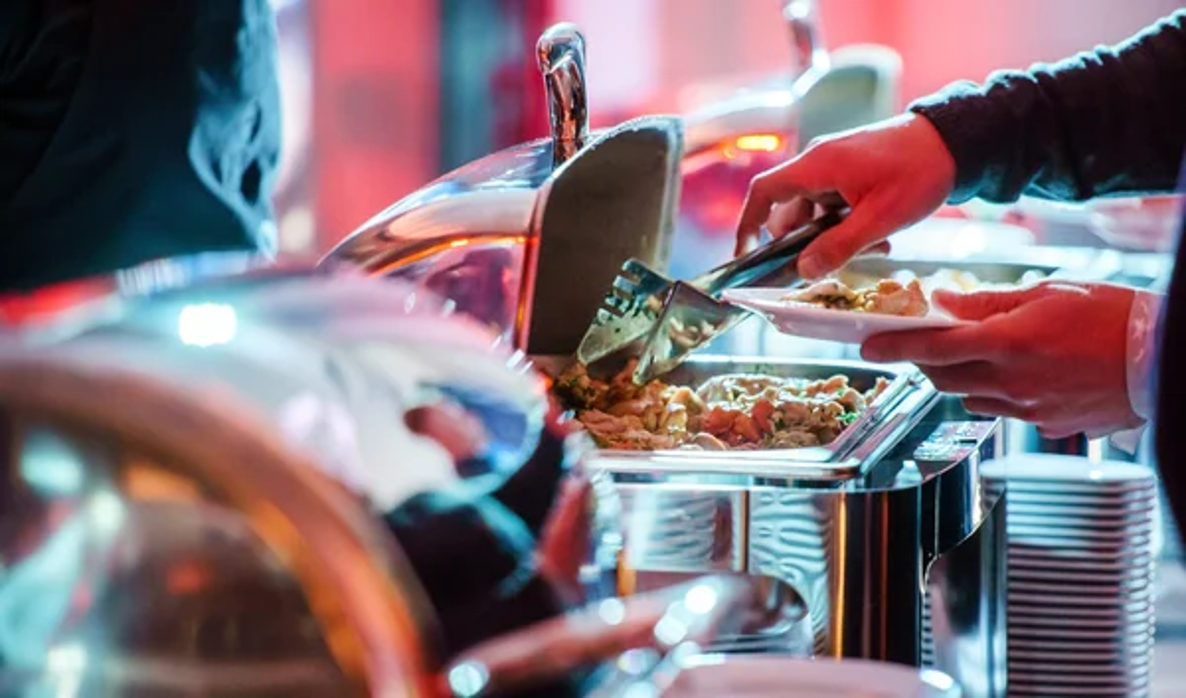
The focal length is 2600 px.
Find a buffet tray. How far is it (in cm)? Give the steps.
Pixel: (785, 463)
Endpoints: (536, 364), (935, 400)
Span in pixels = sqrt((935 - 536)^2 + (400 - 364)^2) = 401 px
Real span: about 34.2 cm
Distance from the camera = focal length * real span / span in pixels = 2600 * 34.2 / 401 = 221.7 cm
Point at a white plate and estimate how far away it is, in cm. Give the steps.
Pixel: (829, 319)
Endpoints: (724, 297), (969, 323)
Span in pixels = sqrt((969 - 724)^2 + (323 - 297)^2) = 246 px
Real span: about 21.4 cm
Distance from the camera = focal length * real span / span in pixels = 2600 * 21.4 / 246 = 226.2 cm
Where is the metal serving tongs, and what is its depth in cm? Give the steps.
Pixel: (688, 303)
Endpoints: (578, 356), (845, 214)
Span in pixels = sqrt((845 - 578)^2 + (356 - 214)^2) = 302 px
Real span: about 28.1 cm
Distance from the camera = focal length * real span / span in pixels = 2600 * 28.1 / 302 = 241.9 cm
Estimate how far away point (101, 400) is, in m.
1.433
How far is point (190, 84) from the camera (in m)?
3.130
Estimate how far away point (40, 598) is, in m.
1.467
